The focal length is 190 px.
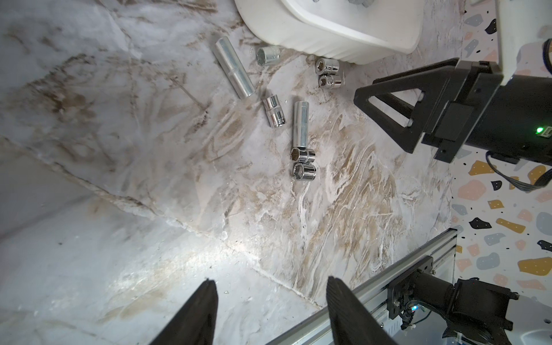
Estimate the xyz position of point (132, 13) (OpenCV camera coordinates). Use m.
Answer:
(-0.102, -0.113, 0.140)

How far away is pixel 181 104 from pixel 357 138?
0.242 meters

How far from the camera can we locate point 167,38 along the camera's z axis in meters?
0.153

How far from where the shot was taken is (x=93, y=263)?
13.9cm

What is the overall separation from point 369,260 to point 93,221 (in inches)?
14.46

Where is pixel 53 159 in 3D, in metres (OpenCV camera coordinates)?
(-0.141, -0.012, 0.124)

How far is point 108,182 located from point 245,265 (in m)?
0.139

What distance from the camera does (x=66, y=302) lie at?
0.434 ft

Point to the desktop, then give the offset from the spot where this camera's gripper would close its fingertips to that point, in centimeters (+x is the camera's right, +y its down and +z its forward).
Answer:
[179,208], offset (-8.0, -2.7, 7.1)

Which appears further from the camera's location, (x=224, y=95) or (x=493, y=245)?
(x=493, y=245)

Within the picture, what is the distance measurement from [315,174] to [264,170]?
0.062 metres

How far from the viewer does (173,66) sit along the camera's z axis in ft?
0.515

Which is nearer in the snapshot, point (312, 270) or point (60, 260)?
point (60, 260)

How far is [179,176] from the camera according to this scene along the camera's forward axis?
6.50 inches

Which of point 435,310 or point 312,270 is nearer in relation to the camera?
point 312,270

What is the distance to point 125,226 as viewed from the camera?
0.147 m

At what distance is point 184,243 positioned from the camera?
17.1 cm

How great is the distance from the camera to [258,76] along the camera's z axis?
0.198m
